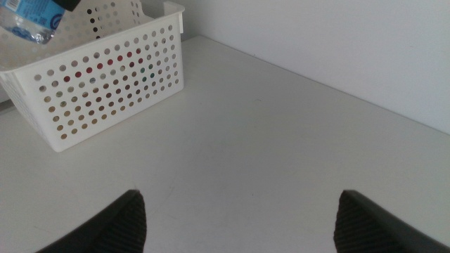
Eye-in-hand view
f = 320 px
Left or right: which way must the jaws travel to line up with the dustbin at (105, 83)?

Left.

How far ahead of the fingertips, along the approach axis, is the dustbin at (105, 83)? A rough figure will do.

Approximately 349 millimeters.

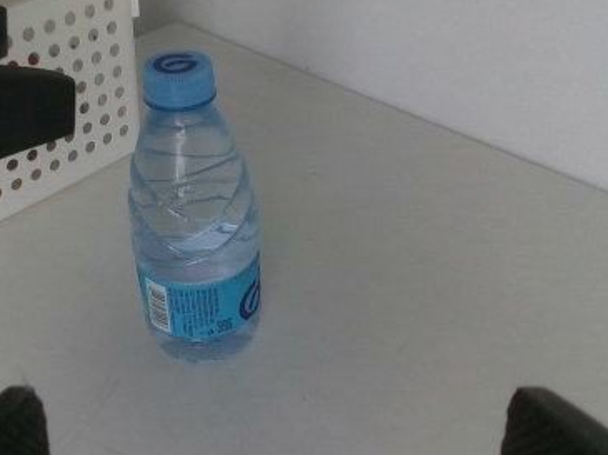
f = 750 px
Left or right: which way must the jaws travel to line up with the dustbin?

Left.

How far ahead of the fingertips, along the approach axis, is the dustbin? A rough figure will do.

Approximately 400 millimeters.

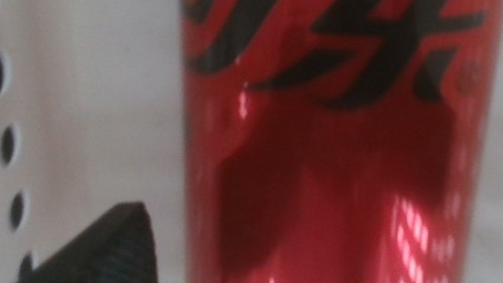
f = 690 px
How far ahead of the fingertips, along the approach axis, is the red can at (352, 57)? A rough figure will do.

Approximately 38 millimeters.

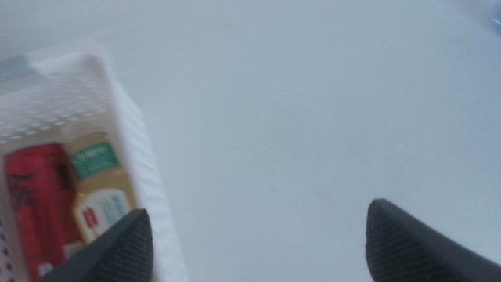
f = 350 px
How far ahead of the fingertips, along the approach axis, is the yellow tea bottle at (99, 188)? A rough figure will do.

Approximately 174 millimeters.

